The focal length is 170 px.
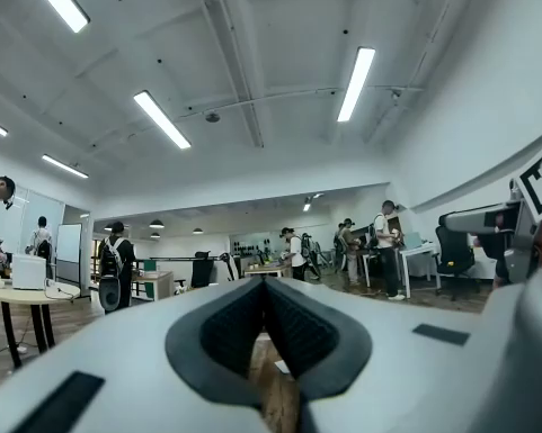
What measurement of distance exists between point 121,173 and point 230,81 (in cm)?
446.1

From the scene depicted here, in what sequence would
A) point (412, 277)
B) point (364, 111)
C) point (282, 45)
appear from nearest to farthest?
point (282, 45) → point (364, 111) → point (412, 277)

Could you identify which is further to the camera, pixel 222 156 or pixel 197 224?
pixel 197 224

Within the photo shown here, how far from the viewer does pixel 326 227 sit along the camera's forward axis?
5.66m

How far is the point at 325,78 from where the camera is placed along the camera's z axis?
2.09 m

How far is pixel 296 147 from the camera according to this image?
3569 mm

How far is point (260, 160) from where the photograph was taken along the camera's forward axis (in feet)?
11.80

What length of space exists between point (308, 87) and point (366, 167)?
2106 millimetres

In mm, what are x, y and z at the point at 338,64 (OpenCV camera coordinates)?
(1042, -2206, 1837)

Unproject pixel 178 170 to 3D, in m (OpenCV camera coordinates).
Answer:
(-2.284, -1.105, 3.744)

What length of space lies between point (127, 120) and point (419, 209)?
6131 mm

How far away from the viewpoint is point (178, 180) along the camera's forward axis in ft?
12.13

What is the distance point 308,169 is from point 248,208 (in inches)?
118.24

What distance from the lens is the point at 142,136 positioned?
2.96 meters

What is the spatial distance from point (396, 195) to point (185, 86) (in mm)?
4493

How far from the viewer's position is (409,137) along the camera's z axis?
2505 millimetres

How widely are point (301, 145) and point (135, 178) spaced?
4.49 metres

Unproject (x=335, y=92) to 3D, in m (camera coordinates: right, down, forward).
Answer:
(1.131, -2.081, 2.353)

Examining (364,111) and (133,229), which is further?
(133,229)

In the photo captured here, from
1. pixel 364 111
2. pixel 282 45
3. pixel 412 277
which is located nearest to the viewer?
pixel 282 45

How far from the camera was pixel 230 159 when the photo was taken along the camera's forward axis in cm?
366.6

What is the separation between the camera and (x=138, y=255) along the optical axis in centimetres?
548.7
